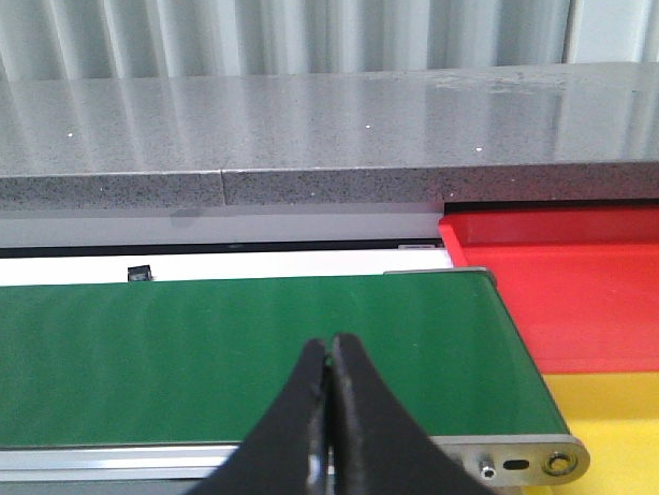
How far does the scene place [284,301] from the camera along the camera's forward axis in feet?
1.161

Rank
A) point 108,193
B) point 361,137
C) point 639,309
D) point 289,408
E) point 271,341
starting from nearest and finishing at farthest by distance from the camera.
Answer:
point 289,408 → point 271,341 → point 639,309 → point 108,193 → point 361,137

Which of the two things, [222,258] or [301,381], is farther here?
[222,258]

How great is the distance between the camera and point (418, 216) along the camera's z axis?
1.802ft

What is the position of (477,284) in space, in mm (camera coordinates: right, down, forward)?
(101, 25, 363)

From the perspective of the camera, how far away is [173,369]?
298 mm

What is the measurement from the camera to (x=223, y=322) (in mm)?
335

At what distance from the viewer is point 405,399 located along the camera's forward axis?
269 mm

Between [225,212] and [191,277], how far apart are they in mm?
76

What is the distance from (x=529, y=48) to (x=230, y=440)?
3.417 feet

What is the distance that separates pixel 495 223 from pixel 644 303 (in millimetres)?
149

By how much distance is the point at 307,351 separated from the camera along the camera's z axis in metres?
0.105

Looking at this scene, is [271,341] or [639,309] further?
[639,309]

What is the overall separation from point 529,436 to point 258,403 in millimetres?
130

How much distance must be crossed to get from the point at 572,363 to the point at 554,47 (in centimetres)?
89.9

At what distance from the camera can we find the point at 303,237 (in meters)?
0.571

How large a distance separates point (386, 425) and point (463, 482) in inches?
0.63

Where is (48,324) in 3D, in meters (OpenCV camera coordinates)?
(-0.179, 0.049, 0.341)

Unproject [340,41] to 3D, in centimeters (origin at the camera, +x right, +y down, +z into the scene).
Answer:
(2.3, -41.6, 106.0)

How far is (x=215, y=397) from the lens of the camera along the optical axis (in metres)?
0.277

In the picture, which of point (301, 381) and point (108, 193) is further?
point (108, 193)

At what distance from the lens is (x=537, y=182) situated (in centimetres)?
50.9

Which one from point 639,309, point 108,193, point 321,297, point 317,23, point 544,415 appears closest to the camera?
point 544,415
